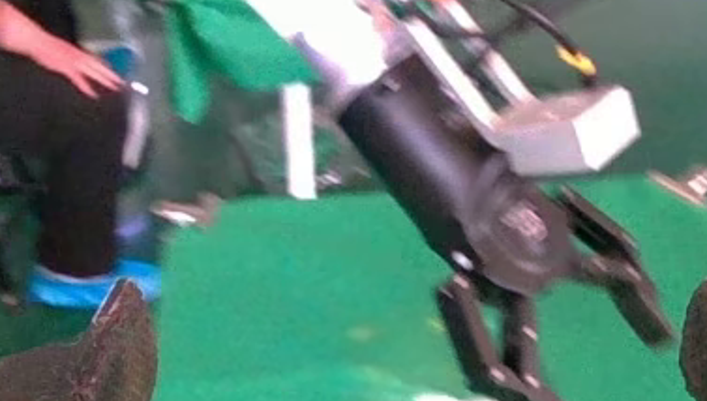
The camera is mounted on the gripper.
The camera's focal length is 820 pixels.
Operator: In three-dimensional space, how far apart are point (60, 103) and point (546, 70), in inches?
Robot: 60.4in
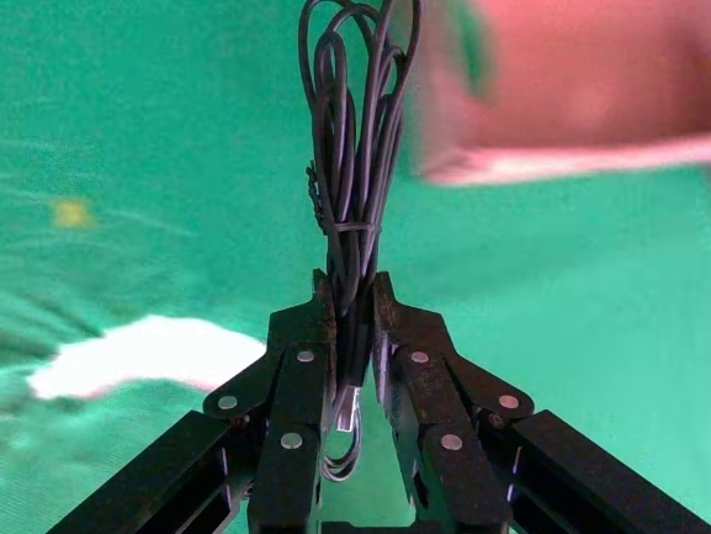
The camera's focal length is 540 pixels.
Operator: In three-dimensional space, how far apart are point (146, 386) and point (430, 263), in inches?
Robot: 5.7in
